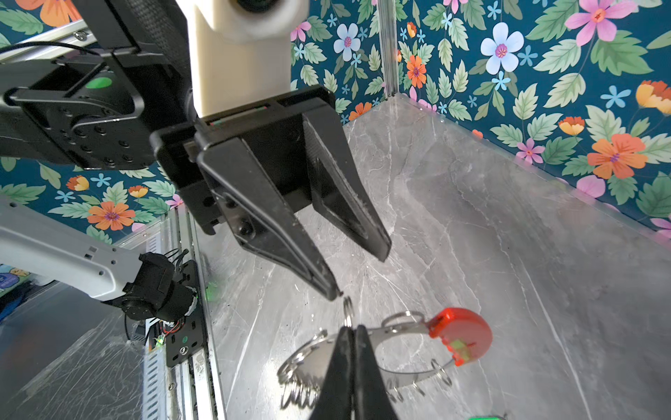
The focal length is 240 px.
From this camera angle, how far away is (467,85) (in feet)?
1.92

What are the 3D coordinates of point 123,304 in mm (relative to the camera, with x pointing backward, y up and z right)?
(-371, -150, -361)

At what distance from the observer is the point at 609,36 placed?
0.34m

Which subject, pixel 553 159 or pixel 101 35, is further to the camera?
pixel 553 159

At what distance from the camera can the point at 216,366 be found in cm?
40.9

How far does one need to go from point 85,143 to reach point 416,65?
740 mm

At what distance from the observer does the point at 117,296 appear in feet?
1.18

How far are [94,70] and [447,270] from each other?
477 mm

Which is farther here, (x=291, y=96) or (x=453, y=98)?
(x=453, y=98)

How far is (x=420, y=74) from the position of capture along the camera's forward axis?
0.70 m

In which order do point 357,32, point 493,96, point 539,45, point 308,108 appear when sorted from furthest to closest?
point 357,32, point 493,96, point 539,45, point 308,108

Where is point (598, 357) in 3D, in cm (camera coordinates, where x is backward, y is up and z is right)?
(-31.4, -19.5, 33.0)

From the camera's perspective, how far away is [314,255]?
97 millimetres

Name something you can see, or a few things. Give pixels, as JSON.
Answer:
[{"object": "small silver ring", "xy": [347, 309]}, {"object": "keyring", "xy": [461, 338]}]

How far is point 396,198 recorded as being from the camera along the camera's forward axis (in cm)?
53.9

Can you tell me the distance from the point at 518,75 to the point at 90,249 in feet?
2.57

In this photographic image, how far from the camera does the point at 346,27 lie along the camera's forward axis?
662 mm

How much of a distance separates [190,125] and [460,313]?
0.18 meters
